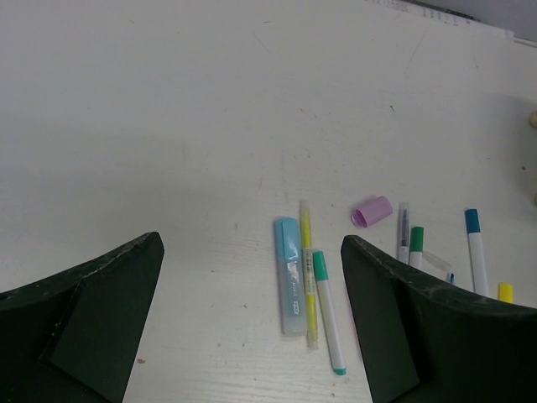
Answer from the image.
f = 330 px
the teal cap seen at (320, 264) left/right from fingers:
right: 7 cm
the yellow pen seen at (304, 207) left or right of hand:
right
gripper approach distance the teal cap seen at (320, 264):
9 cm
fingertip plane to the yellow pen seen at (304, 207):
15 cm
